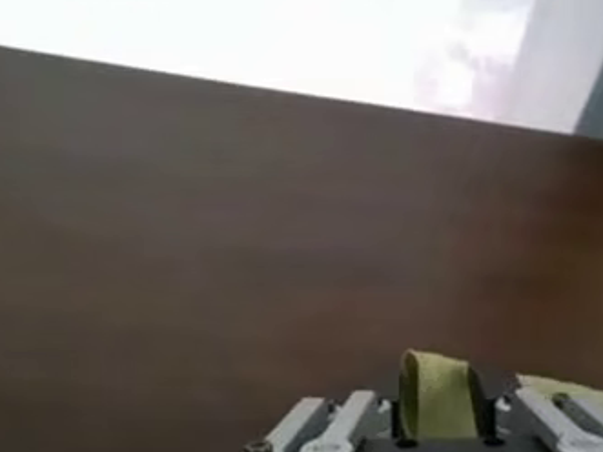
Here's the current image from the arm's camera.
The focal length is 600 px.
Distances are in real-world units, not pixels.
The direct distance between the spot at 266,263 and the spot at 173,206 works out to 58 millimetres.
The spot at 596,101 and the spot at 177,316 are 460 millimetres apart.
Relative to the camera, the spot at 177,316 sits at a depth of 262 millimetres.
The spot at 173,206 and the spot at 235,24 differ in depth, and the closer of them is the spot at 173,206.
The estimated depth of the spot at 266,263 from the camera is 283 millimetres.
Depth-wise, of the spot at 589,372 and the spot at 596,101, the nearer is the spot at 589,372.
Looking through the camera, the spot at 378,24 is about 519 millimetres away.
